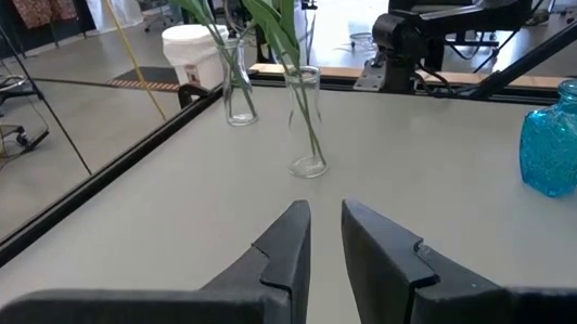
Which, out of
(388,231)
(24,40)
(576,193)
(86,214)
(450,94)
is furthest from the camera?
(24,40)

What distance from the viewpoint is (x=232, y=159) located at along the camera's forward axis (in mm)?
538

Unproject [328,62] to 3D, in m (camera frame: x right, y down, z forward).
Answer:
(0.376, -0.948, 3.329)

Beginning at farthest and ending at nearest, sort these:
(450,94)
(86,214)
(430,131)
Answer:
1. (450,94)
2. (430,131)
3. (86,214)

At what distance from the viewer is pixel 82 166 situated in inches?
86.18

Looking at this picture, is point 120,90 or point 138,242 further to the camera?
point 120,90

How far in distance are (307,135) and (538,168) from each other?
27.8 centimetres

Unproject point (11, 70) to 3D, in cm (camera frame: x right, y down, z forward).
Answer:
(-292.8, -96.3, 368.0)

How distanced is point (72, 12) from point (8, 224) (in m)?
4.120

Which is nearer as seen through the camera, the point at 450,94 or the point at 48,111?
the point at 450,94

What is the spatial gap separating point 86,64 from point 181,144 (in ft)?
13.767

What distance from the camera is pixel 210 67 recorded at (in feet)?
7.866

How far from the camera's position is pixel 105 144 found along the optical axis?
94.09 inches

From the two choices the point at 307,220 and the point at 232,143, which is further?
the point at 232,143

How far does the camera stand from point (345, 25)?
3.674 meters

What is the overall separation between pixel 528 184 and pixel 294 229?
45.1 centimetres

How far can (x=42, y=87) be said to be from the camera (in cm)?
352.2

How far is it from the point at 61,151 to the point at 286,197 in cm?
248.0

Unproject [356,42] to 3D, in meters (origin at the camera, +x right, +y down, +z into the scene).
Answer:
(0.702, -1.236, 3.621)

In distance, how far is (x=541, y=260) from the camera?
33.5 centimetres

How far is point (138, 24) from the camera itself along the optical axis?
17.898ft

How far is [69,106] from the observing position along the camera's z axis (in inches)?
119.42

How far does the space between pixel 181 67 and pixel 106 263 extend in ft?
7.397
